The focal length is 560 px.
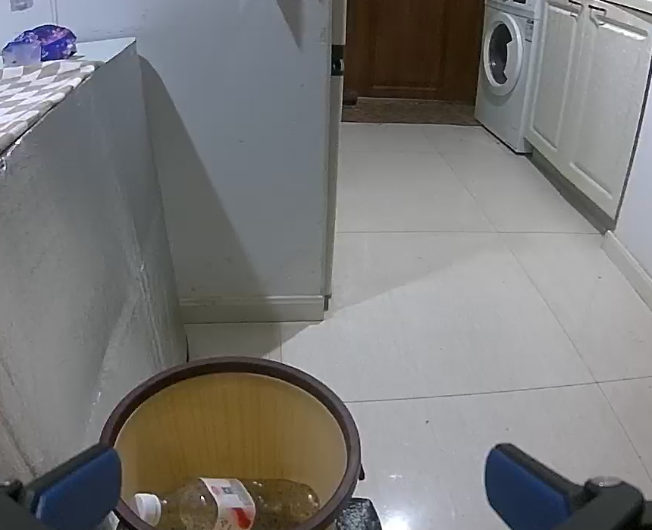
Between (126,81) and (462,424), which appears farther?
(462,424)

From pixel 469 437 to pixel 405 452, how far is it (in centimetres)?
15.7

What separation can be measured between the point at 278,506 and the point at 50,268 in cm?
37.8

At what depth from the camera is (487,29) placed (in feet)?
9.425

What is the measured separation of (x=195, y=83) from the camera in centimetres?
119.2

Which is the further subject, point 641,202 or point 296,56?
point 641,202

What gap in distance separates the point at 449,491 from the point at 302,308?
653 mm

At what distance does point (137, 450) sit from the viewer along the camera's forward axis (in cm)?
55.9

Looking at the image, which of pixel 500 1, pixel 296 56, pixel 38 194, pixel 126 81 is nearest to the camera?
pixel 38 194

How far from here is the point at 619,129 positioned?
72.45 inches

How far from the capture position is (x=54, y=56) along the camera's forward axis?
2.877 feet

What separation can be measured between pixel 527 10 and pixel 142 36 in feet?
6.660

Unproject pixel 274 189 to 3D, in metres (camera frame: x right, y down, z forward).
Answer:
(-0.122, -0.181, 1.348)

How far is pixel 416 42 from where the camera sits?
3181mm

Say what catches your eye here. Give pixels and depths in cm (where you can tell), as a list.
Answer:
- floor tiles (448,277): 174.3 cm
- yellow bin (232,390): 62.4 cm
- washing machine (505,64): 274.1 cm
- clear plastic bottle (220,509)
- round plastic wastebasket (232,428): 64.6 cm

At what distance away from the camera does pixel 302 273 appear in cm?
148.3

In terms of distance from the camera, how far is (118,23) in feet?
3.604

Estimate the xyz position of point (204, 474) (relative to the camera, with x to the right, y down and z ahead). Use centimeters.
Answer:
(-15.3, 26.1, 66.3)
